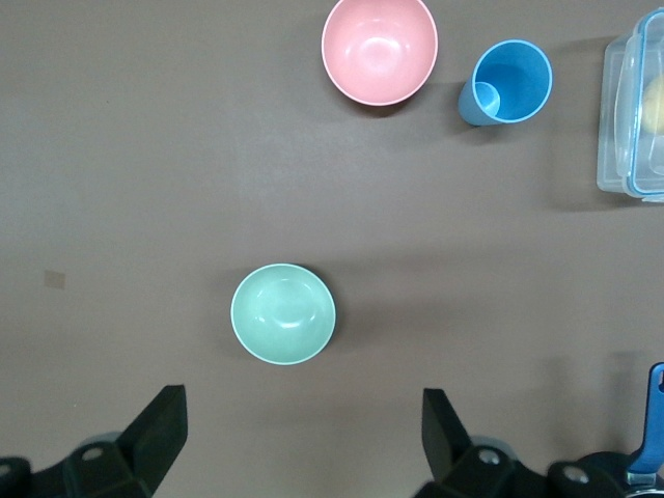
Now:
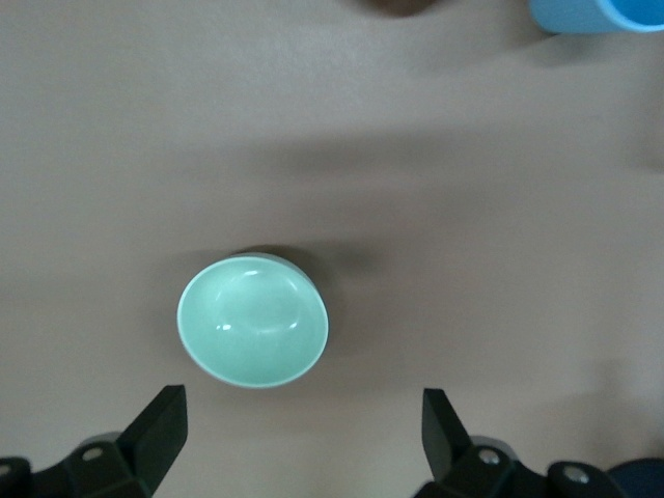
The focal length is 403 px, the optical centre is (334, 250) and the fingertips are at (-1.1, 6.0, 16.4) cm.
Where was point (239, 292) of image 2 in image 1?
[273, 292]
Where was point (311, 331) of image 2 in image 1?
[323, 324]
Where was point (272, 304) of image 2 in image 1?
[295, 303]
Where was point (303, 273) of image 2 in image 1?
[319, 280]
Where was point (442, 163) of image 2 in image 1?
[412, 206]
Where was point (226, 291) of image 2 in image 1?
[265, 291]
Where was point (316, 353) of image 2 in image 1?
[325, 340]
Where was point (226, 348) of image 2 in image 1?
[262, 335]
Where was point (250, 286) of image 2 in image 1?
[281, 289]
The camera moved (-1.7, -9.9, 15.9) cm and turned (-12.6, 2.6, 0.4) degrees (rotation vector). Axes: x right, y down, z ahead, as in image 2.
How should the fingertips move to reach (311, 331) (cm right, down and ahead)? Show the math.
Match in image 1: (323, 324)
Lens distortion: small
With the camera's turn undone = (323, 324) rotated by (12.6, -2.6, -0.4) degrees = (305, 235)
Disparity in y = 235 - 331 = -96 px
Pixels from centre = 235 - 250 = -15 px
Depth = (focal length · move down - pixels from centre · move ahead) / disparity = (403 · (-9.9) - (-15) · 15.9) / (-96) = (-3989.7 - (-238.5)) / (-96) = -3751.2 / (-96) = 39.1 cm
Right of the camera = (x - centre x) · depth / focal length = (311 - 334) · 39.1 / 403 = -2.2 cm
Down from the camera = (y - centre y) · depth / focal length = (331 - 250) · 39.1 / 403 = 7.9 cm
Offset = (right, down, depth) - fingertips = (-2.2, 7.9, 39.1) - (-1.1, 6.0, 16.4) = (-1.1, 1.9, 22.7) cm
Is that point where the fingertips would close? no
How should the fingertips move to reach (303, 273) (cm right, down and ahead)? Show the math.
Match in image 1: (319, 280)
Lens distortion: small
With the camera's turn undone = (319, 280) rotated by (12.6, -2.6, -0.4) degrees = (300, 191)
Disparity in y = 191 - 273 = -82 px
Pixels from centre = 191 - 250 = -59 px
Depth = (focal length · move down - pixels from centre · move ahead) / disparity = (403 · (-9.9) - (-59) · 15.9) / (-82) = (-3989.7 - (-938.1)) / (-82) = -3051.6 / (-82) = 37.2 cm
Right of the camera = (x - centre x) · depth / focal length = (303 - 334) · 37.2 / 403 = -2.9 cm
Down from the camera = (y - centre y) · depth / focal length = (273 - 250) · 37.2 / 403 = 2.1 cm
Offset = (right, down, depth) - fingertips = (-2.9, 2.1, 37.2) - (-1.1, 6.0, 16.4) = (-1.8, -3.9, 20.8) cm
Is that point where the fingertips would close? no
